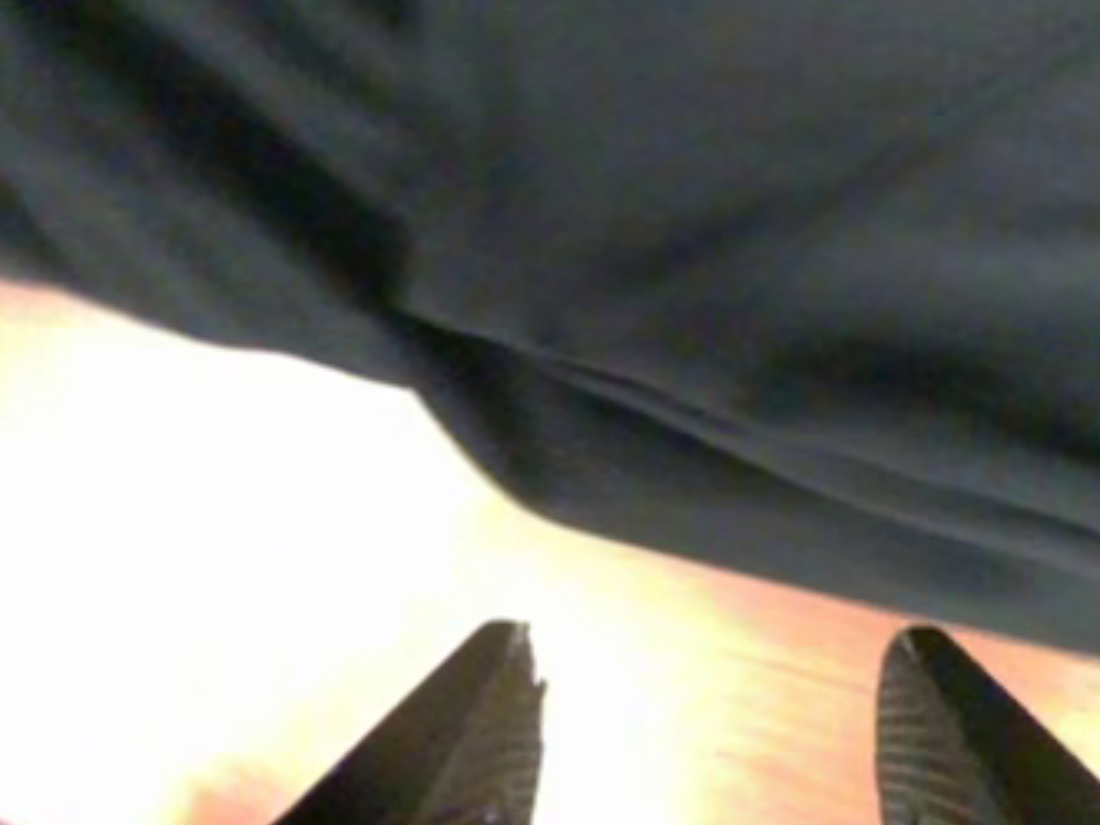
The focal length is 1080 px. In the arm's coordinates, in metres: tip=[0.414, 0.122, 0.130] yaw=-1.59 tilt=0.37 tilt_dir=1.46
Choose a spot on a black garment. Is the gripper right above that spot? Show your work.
Black garment: pixel (998, 134)
Where the gripper would land: (965, 208)
Offset right in the image: about 0.005 m
Offset up in the image: about 0.016 m
Image right, in the arm's axes = (cos(yaw), sin(yaw)) = (cos(-1.59), sin(-1.59)) = (-0.019, -1.000)
Image up, in the arm's axes = (-sin(yaw), cos(yaw)) = (1.000, -0.019)
Move = offset right * image right + offset up * image up = 0.005 * (-0.019, -1.000) + 0.016 * (1.000, -0.019) = (0.016, -0.005) m
Goal = tip + move = (0.414, 0.122) + (0.016, -0.005) = (0.430, 0.117) m
Distance to move = sqrt(0.016^2 + (-0.005)^2) = 0.017 m
Lined up (within 0.02 m)? 0.017 < 0.02, so yes
